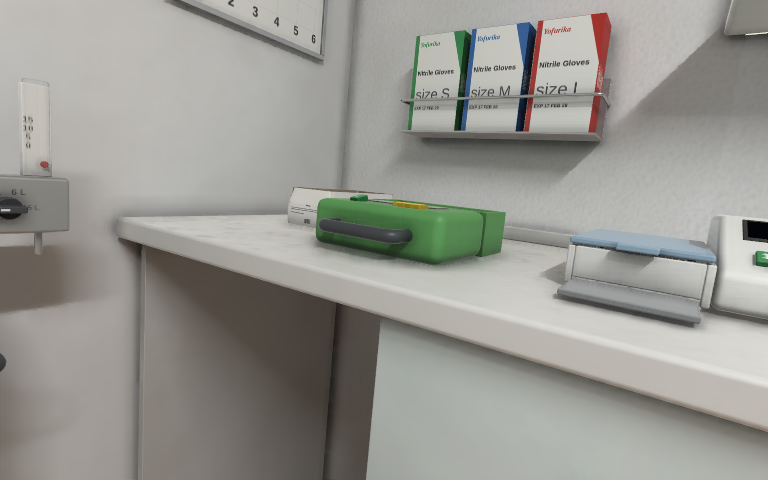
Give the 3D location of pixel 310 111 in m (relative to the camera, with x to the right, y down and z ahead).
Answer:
(-0.186, -0.325, 1.089)

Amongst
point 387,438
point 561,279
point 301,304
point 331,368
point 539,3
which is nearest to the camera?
point 387,438

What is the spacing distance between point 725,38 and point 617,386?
2.421ft

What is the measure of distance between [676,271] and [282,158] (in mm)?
836

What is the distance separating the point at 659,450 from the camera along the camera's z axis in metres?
0.33

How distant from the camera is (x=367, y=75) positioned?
115.6cm

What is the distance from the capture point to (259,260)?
54.0 cm

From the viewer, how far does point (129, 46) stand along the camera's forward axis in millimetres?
724

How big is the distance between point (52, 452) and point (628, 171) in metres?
1.14

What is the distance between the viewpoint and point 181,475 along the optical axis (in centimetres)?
90.3

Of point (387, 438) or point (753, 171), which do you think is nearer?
point (387, 438)

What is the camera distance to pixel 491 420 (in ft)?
1.32

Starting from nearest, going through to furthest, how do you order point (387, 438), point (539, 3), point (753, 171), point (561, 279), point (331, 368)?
point (387, 438) → point (561, 279) → point (753, 171) → point (539, 3) → point (331, 368)

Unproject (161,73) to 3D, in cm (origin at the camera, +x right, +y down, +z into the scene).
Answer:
(-40.0, -29.9, 77.4)

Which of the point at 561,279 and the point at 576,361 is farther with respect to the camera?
the point at 561,279

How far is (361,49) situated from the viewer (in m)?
1.16

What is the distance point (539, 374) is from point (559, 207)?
0.61 m

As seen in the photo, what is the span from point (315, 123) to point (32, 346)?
740 mm

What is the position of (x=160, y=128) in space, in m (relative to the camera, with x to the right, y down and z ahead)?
(-0.408, -0.204, 0.787)

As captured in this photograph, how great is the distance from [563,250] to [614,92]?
320mm

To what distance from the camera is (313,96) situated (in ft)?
3.58

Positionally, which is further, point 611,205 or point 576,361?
point 611,205

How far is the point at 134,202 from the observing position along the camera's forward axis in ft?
2.52
